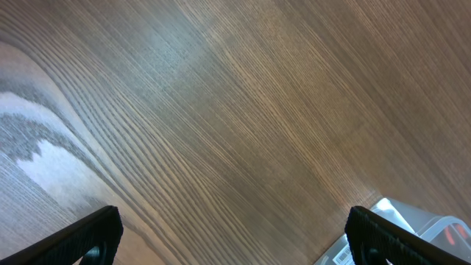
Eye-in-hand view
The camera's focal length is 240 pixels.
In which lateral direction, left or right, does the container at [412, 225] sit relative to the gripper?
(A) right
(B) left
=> (A)
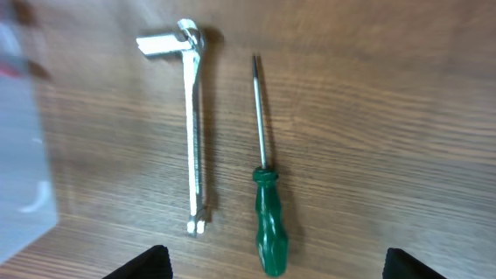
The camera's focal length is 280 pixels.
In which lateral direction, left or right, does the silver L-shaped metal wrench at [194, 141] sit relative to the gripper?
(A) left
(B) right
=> (A)
